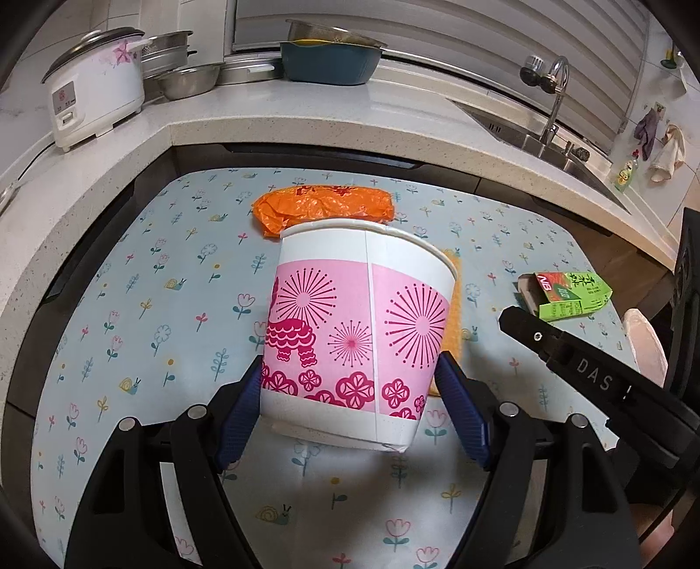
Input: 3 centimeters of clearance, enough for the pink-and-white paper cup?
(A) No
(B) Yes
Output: A
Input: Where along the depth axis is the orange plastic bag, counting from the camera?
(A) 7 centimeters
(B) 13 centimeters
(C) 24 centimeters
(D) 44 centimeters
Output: C
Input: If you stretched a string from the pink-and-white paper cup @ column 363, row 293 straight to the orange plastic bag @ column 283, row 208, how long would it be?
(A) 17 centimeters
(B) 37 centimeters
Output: A
